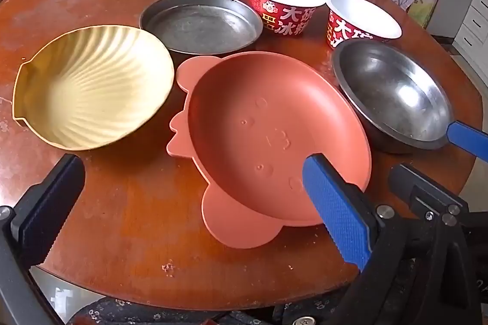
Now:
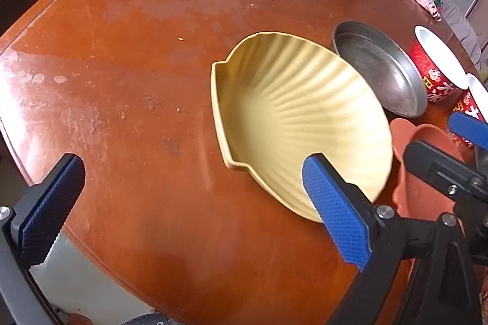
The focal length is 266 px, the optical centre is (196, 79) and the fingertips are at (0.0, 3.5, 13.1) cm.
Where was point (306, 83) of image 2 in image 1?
[101, 56]
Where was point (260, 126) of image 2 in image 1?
[60, 100]
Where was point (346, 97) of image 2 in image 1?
[134, 54]
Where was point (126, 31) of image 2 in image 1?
out of view
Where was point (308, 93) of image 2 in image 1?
[103, 62]
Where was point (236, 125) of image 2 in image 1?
[41, 105]
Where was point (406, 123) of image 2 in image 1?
[207, 57]
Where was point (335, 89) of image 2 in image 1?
[124, 52]
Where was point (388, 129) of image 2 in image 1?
[172, 67]
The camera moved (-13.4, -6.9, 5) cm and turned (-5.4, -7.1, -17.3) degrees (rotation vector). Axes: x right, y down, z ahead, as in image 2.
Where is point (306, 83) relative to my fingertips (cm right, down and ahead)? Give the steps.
Same point in image 1: (101, 56)
Lens distortion: small
Corrected for the turn = (101, 56) rotated by (5.4, 7.1, 17.3) degrees = (150, 10)
Disparity in x = 150 - 306 = -156 px
Pixels from centre = 150 - 196 = -46 px
Depth = (focal length * move right - pixels from centre * move ahead) / disparity = (266 * (-13.4) - (-46) * 5) / (-156) = (-3564.4 - (-230)) / (-156) = -3334.4 / (-156) = 21.4 cm
Right of the camera: about 9.4 cm
Down from the camera: about 0.3 cm
Offset = (right, down, depth) - fingertips = (9.4, 0.3, 21.4) - (0.0, 3.5, 13.1) = (9.4, -3.2, 8.3) cm
If I closed now, would that point be between the fingertips? no
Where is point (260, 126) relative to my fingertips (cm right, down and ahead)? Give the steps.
Same point in image 1: (60, 100)
Lens distortion: too large to triangulate
Depth: about 18.0 cm
Right of the camera: about 4.5 cm
Down from the camera: about 3.3 cm
Offset = (right, down, depth) - fingertips = (4.5, 3.3, 18.0) - (0.0, 3.5, 13.1) = (4.5, -0.2, 4.9) cm
If I closed now, would that point be between the fingertips? no
